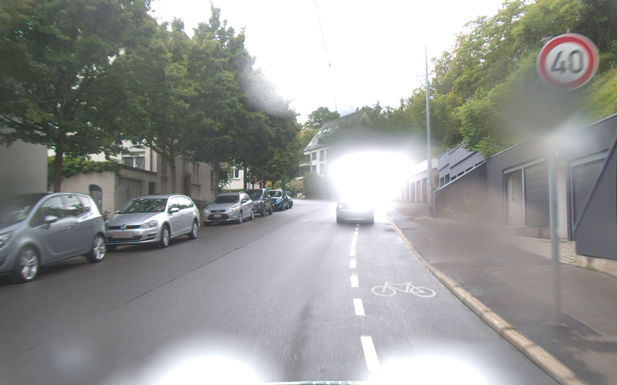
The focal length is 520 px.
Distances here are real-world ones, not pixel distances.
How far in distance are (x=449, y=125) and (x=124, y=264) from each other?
49588mm

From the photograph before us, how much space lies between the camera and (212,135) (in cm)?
2925

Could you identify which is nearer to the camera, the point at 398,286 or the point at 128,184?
the point at 398,286

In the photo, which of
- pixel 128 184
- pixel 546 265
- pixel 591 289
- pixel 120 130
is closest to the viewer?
pixel 591 289

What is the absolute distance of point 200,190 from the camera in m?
39.1

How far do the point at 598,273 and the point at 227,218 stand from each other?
18.4 metres

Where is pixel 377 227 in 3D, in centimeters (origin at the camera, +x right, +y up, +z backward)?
(259, -148, -2112)

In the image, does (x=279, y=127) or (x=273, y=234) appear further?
(x=279, y=127)

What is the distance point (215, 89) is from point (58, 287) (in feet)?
53.0

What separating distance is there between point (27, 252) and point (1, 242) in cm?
53

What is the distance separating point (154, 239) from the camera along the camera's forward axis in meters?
14.3

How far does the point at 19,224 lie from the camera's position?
940cm

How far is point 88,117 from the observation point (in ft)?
53.5

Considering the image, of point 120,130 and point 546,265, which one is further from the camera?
point 120,130

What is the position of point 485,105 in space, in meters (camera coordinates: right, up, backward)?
(8.64, 4.03, -26.10)

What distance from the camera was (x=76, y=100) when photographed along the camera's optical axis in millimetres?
15748

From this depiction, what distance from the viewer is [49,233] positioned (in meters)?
9.95

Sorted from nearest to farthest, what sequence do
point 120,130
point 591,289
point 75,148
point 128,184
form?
point 591,289 < point 75,148 < point 120,130 < point 128,184

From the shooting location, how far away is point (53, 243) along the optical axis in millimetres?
9965

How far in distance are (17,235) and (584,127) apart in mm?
14957

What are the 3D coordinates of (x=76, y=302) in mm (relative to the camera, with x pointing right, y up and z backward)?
(-3302, -1502, -7237)

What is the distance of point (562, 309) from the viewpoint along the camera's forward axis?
605cm

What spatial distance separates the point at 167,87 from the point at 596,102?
15409mm
